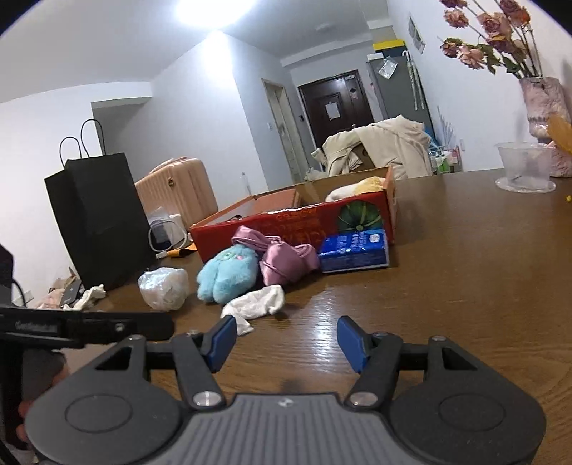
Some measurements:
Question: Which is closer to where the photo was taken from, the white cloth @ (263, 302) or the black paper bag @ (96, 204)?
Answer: white cloth

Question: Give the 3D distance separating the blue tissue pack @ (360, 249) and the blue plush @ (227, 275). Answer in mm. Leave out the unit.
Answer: 149

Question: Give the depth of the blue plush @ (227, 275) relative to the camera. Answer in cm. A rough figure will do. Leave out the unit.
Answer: 30

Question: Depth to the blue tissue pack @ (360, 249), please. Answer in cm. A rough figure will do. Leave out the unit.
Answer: 27

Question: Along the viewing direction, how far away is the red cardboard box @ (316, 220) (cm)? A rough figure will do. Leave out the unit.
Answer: 33

